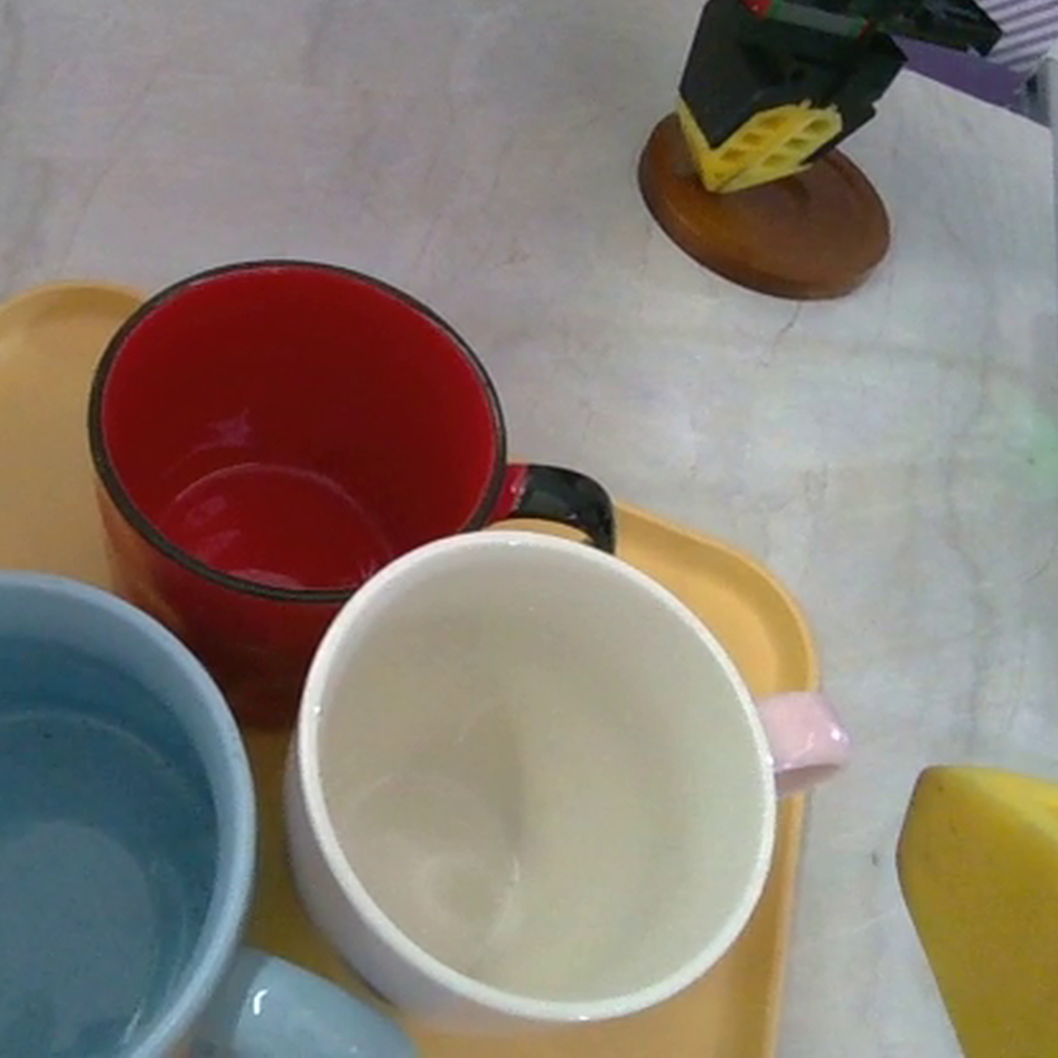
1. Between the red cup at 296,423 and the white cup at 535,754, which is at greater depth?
My answer is the red cup.
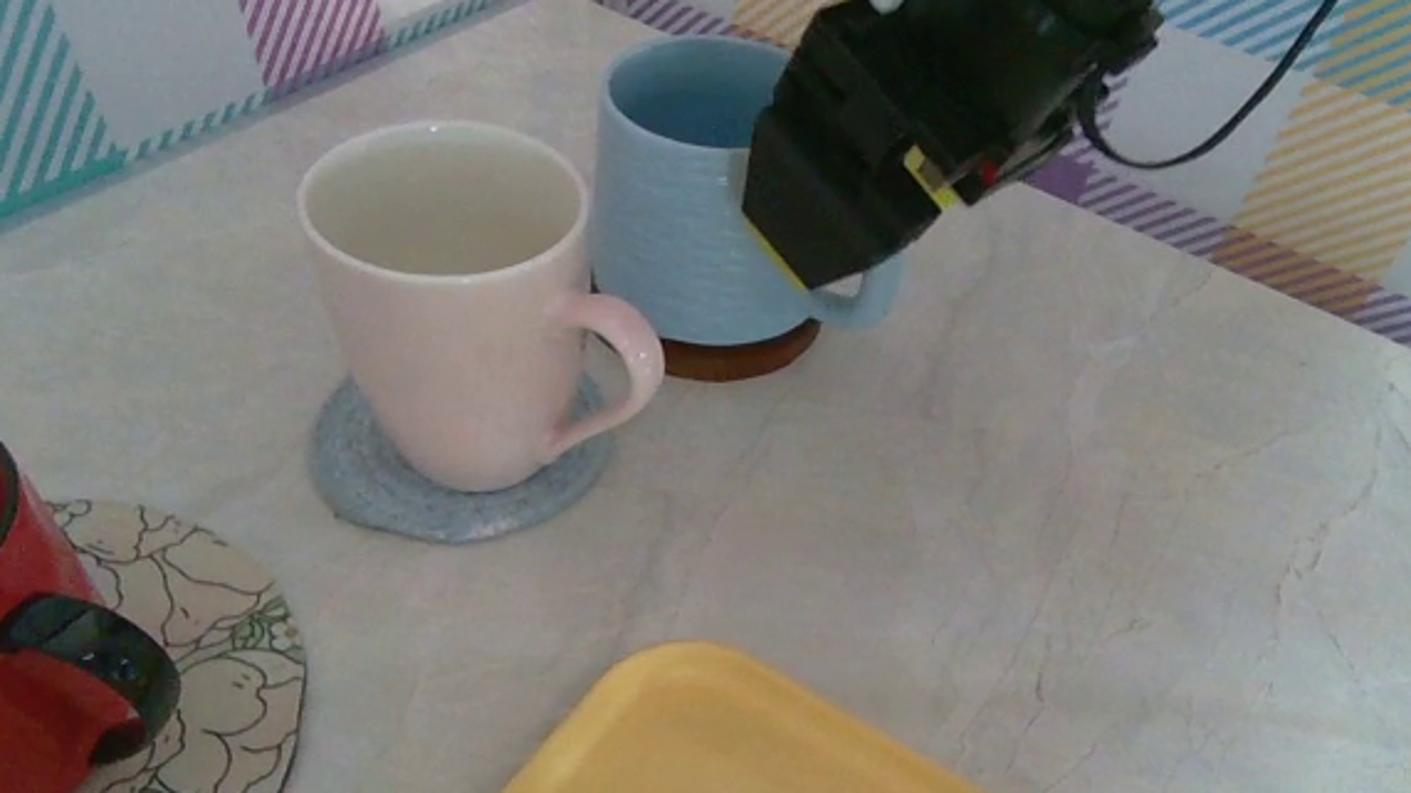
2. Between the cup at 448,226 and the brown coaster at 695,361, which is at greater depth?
My answer is the brown coaster.
